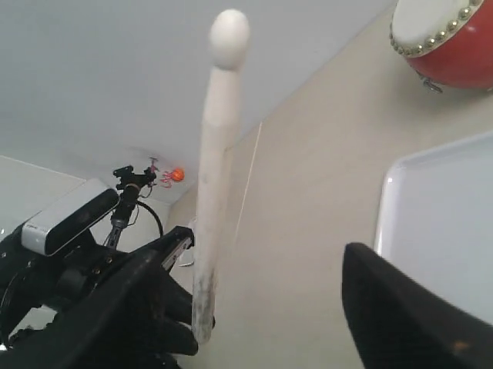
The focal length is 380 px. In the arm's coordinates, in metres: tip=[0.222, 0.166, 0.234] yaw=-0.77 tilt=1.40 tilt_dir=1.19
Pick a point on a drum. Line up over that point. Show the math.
Drum: at (451, 50)
Spot straight below the gripper: right of the image
Gap right in the image ≈ 0.031 m (as if seen from straight overhead; perspective puts the point's pixel left of the landing spot)
Gap up in the image ≈ 0.251 m
Image right, in the arm's axes = (cos(yaw), sin(yaw)) = (cos(-0.77), sin(-0.77)) = (0.718, -0.696)
Image up, in the arm's axes = (-sin(yaw), cos(yaw)) = (0.696, 0.718)
Move = gap right × image right + gap up × image up = 0.031 × (0.718, -0.696) + 0.251 × (0.696, 0.718) = (0.197, 0.159) m
Target = tip + move = (0.222, 0.166) + (0.197, 0.159) = (0.419, 0.325) m
Length of the move = √(0.197² + 0.159²) = 0.253 m
Lined up already (within 0.02 m)? 0.253 ≥ 0.02, so no
